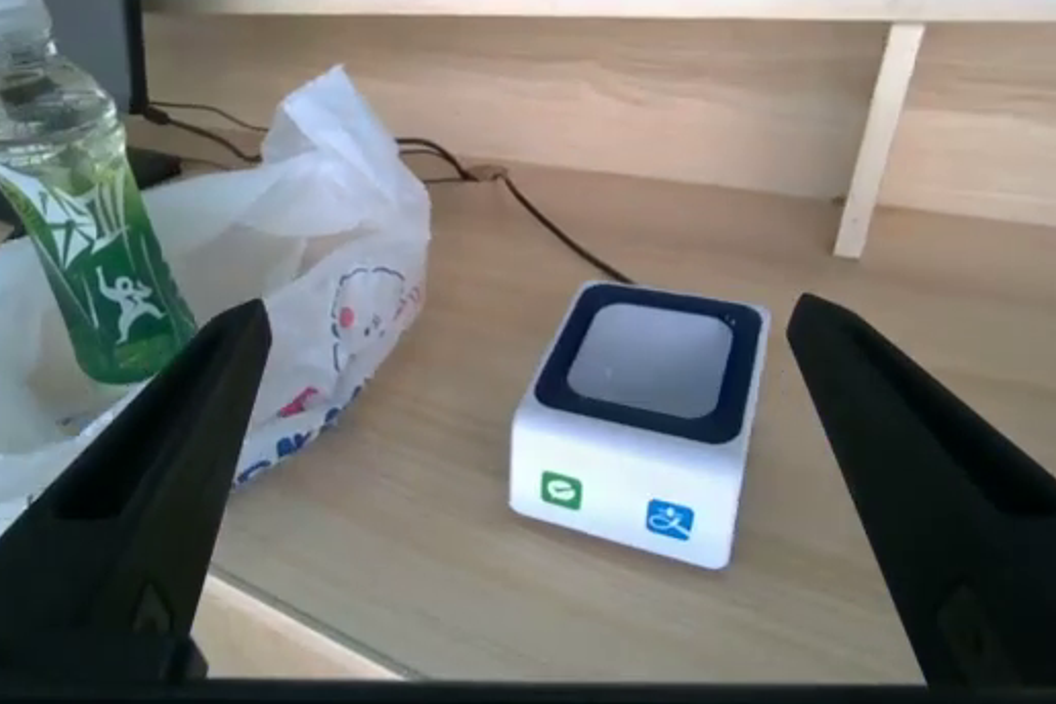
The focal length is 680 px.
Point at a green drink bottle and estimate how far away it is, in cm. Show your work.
Position in the image: (68, 203)
Edges: (9, 200), (125, 144)
Size in pixels = sqrt((125 - 9)**2 + (200 - 144)**2) = 129 px
Actual size ~ 5.8 cm
Depth = focal length * actual size / size in pixels = 680 * 5.8 / 129 = 30.6 cm
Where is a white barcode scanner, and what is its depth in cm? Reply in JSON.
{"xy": [641, 420], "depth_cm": 26.9}
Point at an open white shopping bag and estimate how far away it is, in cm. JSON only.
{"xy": [336, 285], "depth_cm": 34.7}
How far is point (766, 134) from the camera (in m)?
0.55
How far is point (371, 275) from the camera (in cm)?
35.9
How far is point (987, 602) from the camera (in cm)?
7.4
